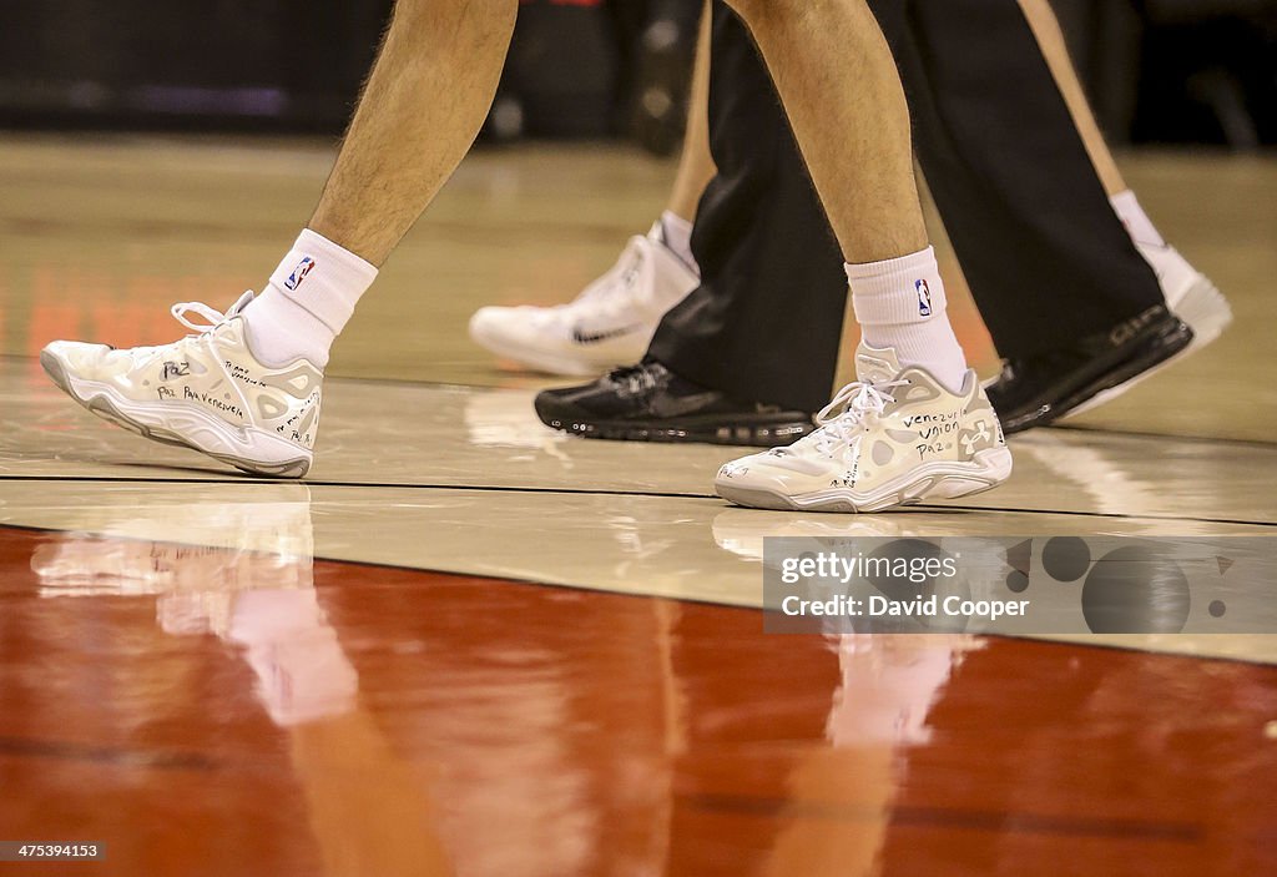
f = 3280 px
- the white basketball sneaker seen at (879, 447) tip-to-tip length (feet): 1.0
- the white shoe sole seen at (891, 492) tip-to-tip length (feet): 1.0
- depth to the white athletic sock seen at (908, 314) (feet): 11.8
- camera range to the white shoe sole seen at (891, 492) (feet): 11.7
- estimated width of the white athletic sock seen at (908, 314) (feet): 0.3
- the white basketball sneaker seen at (879, 447) z distance from camera (feet): 11.7
